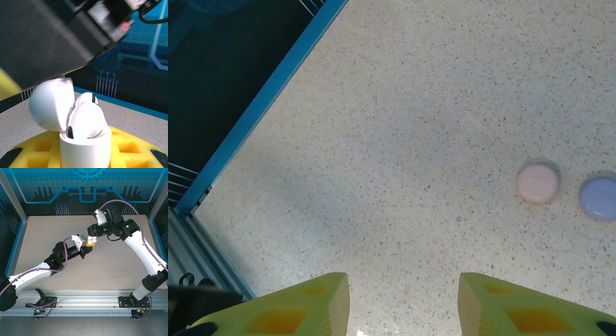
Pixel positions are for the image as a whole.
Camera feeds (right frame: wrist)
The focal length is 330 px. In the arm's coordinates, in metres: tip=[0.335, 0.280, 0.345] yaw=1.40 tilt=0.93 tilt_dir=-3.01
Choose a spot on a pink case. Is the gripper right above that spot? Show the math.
Pink case: at (538, 183)
Going straight down, the gripper lands at: (511, 302)
Offset right in the image ≈ 0.051 m
Offset up in the image ≈ 0.132 m
Image right, in the arm's axes = (cos(yaw), sin(yaw)) = (cos(1.40), sin(1.40)) = (0.170, 0.985)
Image up, in the arm's axes = (-sin(yaw), cos(yaw)) = (-0.985, 0.170)
Move = offset right × image right + offset up × image up = 0.051 × (0.170, 0.985) + 0.132 × (-0.985, 0.170) = (-0.121, 0.073) m
New position = tip + move = (0.335, 0.280) + (-0.121, 0.073) = (0.214, 0.353) m
Length of the move = √((-0.121)² + 0.073²) = 0.141 m
Lined up (within 0.02 m)? 0.141 ≥ 0.02, so no
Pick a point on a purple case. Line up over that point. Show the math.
Purple case: at (604, 198)
Going straight down, the gripper lands at: (511, 302)
Offset right in the image ≈ 0.116 m
Offset up in the image ≈ 0.104 m
Image right, in the arm's axes = (cos(yaw), sin(yaw)) = (cos(1.40), sin(1.40)) = (0.170, 0.985)
Image up, in the arm's axes = (-sin(yaw), cos(yaw)) = (-0.985, 0.170)
Move = offset right × image right + offset up × image up = 0.116 × (0.170, 0.985) + 0.104 × (-0.985, 0.170) = (-0.083, 0.132) m
New position = tip + move = (0.335, 0.280) + (-0.083, 0.132) = (0.252, 0.412) m
Length of the move = √((-0.083)² + 0.132²) = 0.156 m
Already lined up (within 0.02 m)? 0.156 ≥ 0.02, so no
